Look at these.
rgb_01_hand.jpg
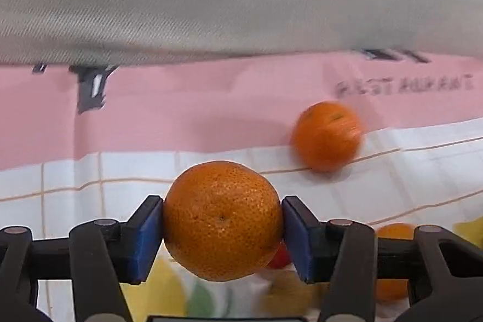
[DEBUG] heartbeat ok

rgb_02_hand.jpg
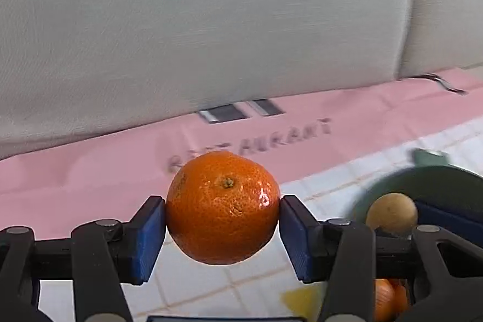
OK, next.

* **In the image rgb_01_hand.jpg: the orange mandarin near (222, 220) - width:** 0.039 m.
